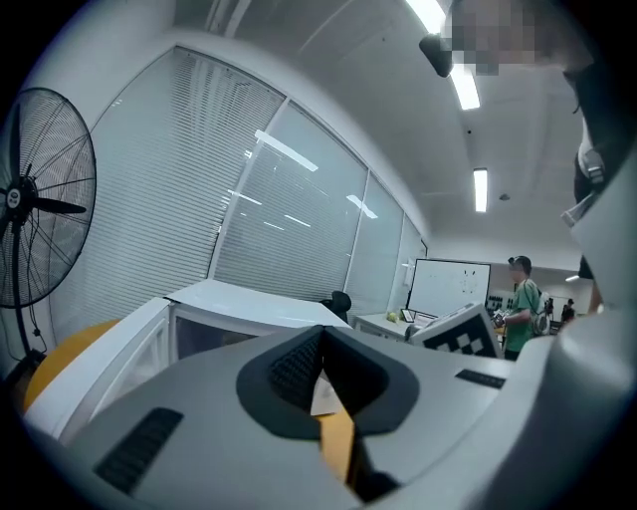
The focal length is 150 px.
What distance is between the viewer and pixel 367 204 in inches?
61.16

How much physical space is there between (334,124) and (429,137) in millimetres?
1839

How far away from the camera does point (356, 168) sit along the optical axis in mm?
1422

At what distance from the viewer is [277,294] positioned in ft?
3.20

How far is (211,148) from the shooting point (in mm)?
639

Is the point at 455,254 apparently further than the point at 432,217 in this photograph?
No

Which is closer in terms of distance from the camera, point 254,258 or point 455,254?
point 254,258

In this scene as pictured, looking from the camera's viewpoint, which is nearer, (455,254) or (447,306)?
(447,306)

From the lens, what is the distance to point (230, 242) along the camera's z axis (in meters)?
0.77

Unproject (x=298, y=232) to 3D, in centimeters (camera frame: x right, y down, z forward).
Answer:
(-15.6, -15.6, 104.8)

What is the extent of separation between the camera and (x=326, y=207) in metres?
1.20

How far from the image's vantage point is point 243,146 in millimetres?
753

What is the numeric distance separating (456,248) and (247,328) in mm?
4289

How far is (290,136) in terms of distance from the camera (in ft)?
3.07

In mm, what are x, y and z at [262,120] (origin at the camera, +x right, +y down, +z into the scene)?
(-397, -926, 789)

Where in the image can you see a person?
(523, 299)

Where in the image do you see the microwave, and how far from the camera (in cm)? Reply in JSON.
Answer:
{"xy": [249, 309], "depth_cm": 31.6}

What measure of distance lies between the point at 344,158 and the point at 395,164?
1.30m

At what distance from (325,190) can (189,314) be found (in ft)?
3.90
